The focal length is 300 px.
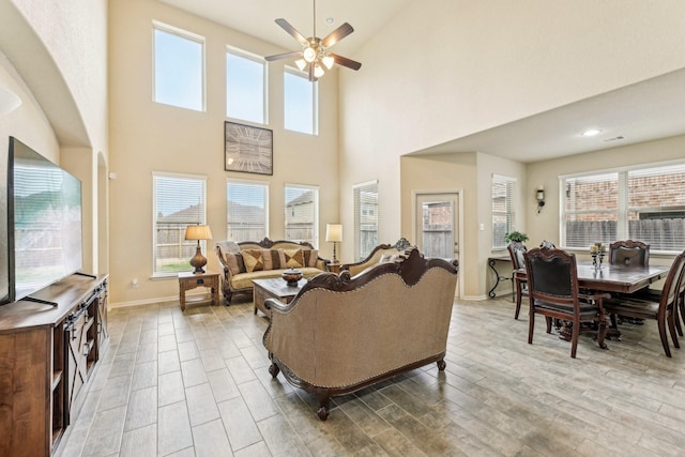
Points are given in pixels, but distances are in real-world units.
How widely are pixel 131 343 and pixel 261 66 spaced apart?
5693mm

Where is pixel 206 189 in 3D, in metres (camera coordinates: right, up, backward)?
(-2.59, 0.73, -5.67)

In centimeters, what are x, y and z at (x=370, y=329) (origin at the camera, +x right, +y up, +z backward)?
(20, -70, -208)

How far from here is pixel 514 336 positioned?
138 inches

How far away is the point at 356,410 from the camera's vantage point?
2.09 meters

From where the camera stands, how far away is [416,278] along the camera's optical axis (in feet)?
7.38

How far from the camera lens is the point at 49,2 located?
6.49 feet

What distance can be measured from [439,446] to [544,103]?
3695 mm

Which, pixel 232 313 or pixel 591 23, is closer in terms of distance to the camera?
pixel 591 23

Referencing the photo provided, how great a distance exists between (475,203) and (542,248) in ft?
7.47

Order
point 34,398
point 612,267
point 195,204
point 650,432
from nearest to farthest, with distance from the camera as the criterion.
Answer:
1. point 34,398
2. point 650,432
3. point 612,267
4. point 195,204

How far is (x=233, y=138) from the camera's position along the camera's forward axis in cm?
592

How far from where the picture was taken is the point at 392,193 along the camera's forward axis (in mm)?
5801

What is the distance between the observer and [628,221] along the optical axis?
4.96 metres

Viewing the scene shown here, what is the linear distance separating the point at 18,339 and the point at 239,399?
1.33 meters

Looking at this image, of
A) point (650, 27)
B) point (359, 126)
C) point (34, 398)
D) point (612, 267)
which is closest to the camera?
point (34, 398)

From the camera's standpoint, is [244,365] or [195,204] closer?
[244,365]

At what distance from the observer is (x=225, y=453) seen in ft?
5.56

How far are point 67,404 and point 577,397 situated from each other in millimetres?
3505

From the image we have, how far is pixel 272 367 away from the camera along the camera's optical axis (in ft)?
8.34

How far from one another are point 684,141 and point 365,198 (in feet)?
16.7

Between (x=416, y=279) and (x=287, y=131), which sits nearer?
(x=416, y=279)

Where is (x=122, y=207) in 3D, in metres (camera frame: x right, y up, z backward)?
(-3.66, 0.36, -4.96)
